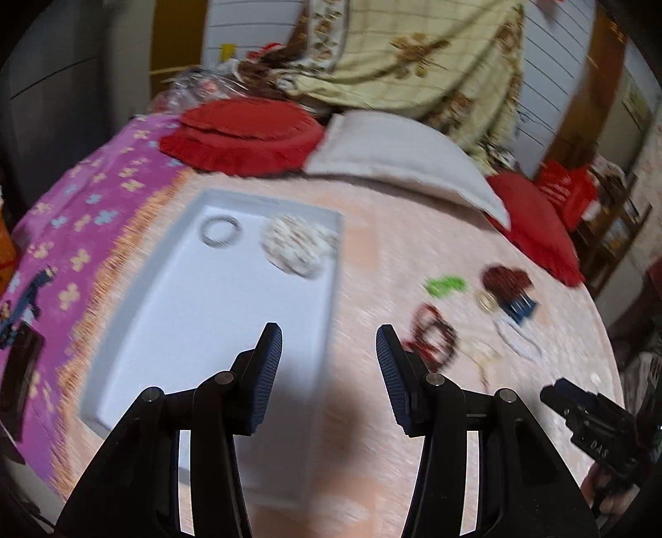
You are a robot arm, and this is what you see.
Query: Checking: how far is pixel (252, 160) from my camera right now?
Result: About 39.7 cm from the camera.
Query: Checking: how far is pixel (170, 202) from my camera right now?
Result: About 34.4 cm from the camera.
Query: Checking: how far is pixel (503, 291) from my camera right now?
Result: About 32.5 cm from the camera.
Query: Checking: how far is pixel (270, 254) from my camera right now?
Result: About 29.2 cm from the camera.
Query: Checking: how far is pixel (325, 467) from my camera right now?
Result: About 17.2 cm from the camera.
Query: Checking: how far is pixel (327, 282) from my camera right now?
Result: About 30.0 cm from the camera.
